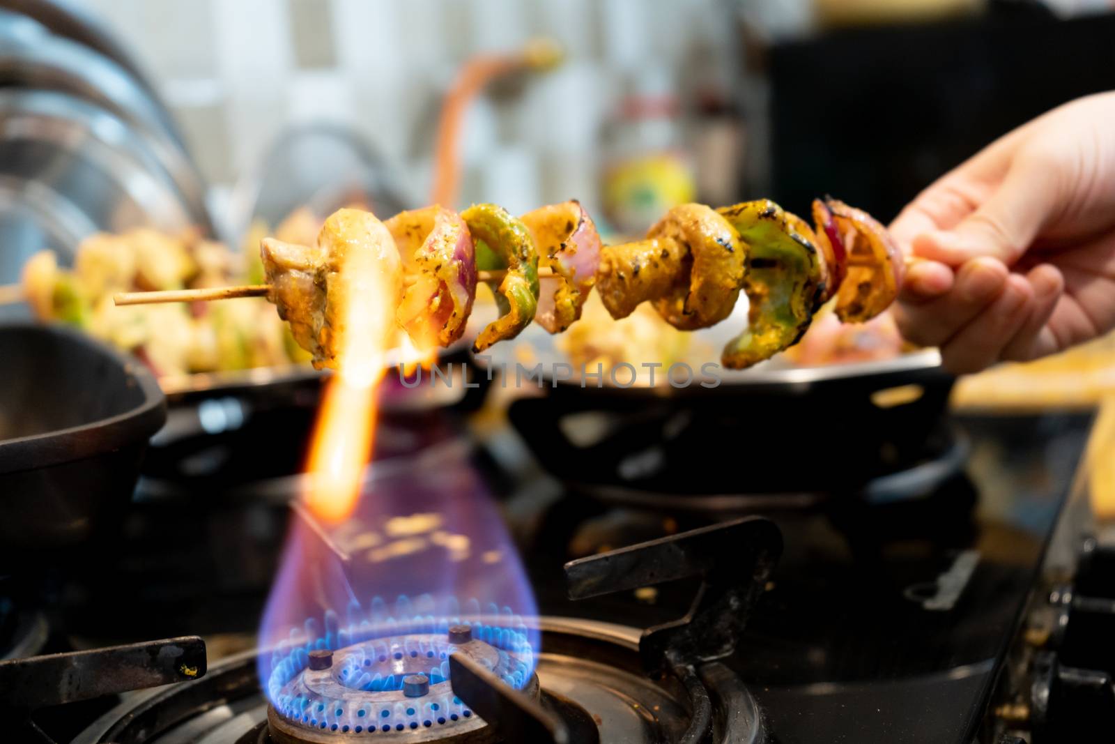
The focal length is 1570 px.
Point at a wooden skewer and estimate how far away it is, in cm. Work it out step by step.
Position in the image: (261, 290)
Edges: (114, 297), (910, 256)
Size in the image = √((910 - 114)² + (297 - 256)²) = 797 px
Real size ≈ 21.0 cm
Depth = focal length × real size / size in the image = 1570 × 21.0 / 797 = 41.4 cm
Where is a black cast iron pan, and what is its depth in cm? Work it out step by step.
Position in the image: (739, 427)
Edges: (522, 434), (947, 420)
Size in the image = √((947 - 522)² + (434 - 420)²) = 425 px
Real size ≈ 16.4 cm
Depth = focal length × real size / size in the image = 1570 × 16.4 / 425 = 60.6 cm
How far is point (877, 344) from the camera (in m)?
0.630
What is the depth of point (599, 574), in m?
0.428
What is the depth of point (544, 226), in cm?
45.4
